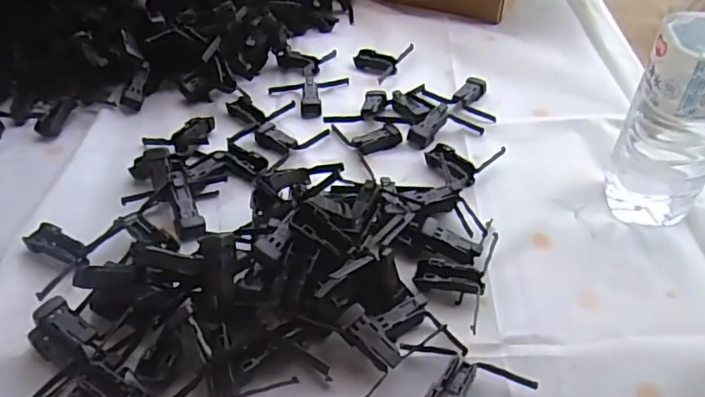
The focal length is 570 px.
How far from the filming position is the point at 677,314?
14.80 inches

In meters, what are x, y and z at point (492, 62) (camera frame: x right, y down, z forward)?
(0.149, -0.146, 0.609)

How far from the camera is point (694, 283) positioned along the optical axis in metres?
0.399

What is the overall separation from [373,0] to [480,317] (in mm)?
479

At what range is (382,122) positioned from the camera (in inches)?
20.92

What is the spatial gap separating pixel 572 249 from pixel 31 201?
1.413ft

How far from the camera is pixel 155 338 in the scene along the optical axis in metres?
0.361

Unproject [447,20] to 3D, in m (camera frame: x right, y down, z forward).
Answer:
(0.113, -0.213, 0.680)

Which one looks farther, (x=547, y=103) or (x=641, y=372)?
(x=547, y=103)

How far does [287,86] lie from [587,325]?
1.207ft

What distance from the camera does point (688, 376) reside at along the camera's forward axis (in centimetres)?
34.1

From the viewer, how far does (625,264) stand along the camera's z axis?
0.412 m

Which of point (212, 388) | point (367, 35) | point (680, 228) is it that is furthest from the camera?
point (367, 35)

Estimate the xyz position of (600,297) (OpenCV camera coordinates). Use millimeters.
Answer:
(170, 68, 390)

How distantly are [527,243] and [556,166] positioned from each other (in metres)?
0.098

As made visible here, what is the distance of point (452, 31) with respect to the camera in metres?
0.657

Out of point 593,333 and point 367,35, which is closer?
point 593,333

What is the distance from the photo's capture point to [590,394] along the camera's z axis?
33.4 centimetres

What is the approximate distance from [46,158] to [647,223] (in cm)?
51.1

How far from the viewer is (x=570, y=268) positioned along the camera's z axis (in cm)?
41.2

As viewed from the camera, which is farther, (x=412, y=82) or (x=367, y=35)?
(x=367, y=35)

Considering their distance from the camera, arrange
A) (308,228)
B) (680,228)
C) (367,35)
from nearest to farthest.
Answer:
(308,228) < (680,228) < (367,35)

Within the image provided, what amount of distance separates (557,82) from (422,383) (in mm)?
362
